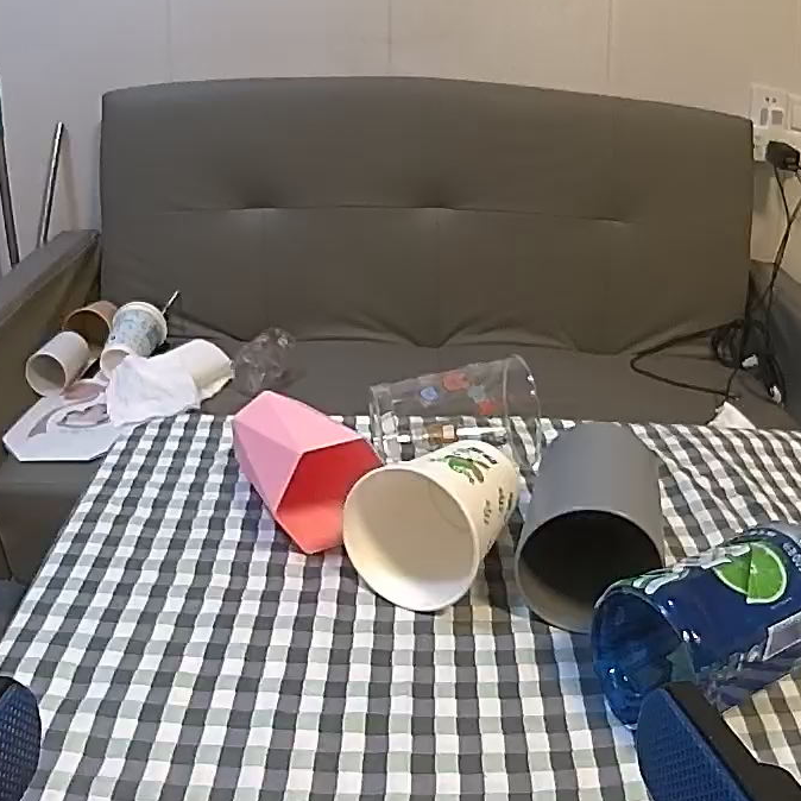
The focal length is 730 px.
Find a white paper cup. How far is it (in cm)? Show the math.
Position in the image: (426, 518)
Opposite edges: (380, 594), (464, 440)
Size in the image = √((464 − 380)² + (594 − 440)²) = 175 px
Physical size ≈ 8.9 cm
Depth = focal length × physical size / size in the image = 730 × 8.9 / 175 = 37.1 cm
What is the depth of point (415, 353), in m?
1.176
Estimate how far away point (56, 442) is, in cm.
91.7
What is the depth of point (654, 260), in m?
1.141
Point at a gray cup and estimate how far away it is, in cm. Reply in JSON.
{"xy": [598, 497], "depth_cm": 31.2}
